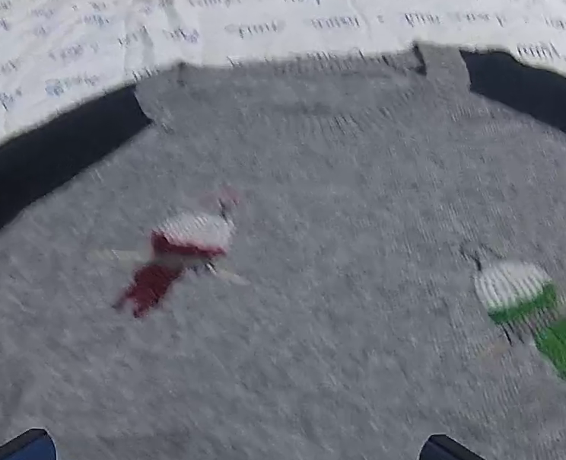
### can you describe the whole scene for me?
a grey knit sweater with dark sleeves is spread flat on a white cloth covered in script-like writing. the front has two small designs, one white and red and the other white and green. the tips of a gripper poke in at the bottom corners.

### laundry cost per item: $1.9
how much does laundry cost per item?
$1.9 per item

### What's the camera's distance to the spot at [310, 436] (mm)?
175 millimeters.

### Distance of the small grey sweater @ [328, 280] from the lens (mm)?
230 millimeters.

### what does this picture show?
a grey knitted sweater with dark sleeves and small colourful designs, laid out on a white fabric with writing printed on it.

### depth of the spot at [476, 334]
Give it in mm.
204 millimeters.

